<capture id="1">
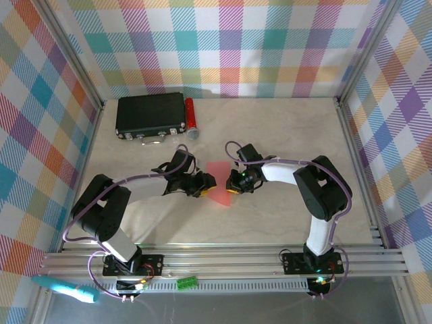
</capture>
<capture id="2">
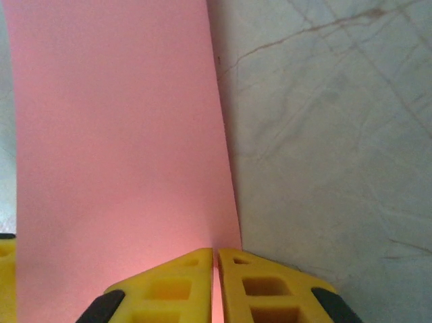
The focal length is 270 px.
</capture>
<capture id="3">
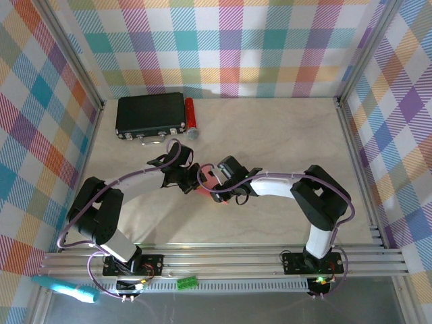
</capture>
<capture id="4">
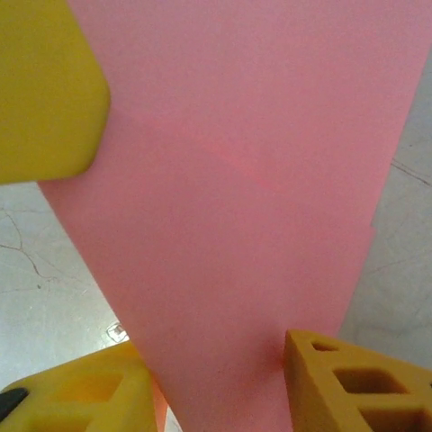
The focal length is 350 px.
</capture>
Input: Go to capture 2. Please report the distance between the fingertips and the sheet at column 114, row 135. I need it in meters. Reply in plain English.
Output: About 0.056 m straight-line.
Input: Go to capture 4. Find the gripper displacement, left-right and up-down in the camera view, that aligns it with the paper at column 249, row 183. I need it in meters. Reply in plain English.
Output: About 0.006 m right and 0.040 m up.
